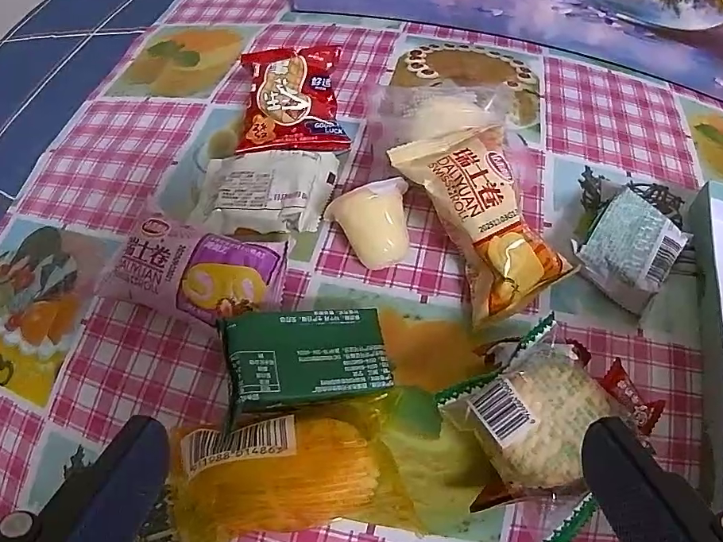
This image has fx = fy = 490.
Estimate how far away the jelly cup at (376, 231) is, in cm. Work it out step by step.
Real span ≈ 4.4 cm
Edge pixels: (361, 185), (388, 267)
Span in the image = √((388 - 361)² + (267 - 185)²) = 86 px
Distance from the camera = focal length × real span / span in the image = 490 × 4.4 / 86 = 25.1 cm
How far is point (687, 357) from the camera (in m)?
0.233
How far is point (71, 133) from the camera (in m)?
0.340
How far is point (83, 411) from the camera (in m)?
0.225
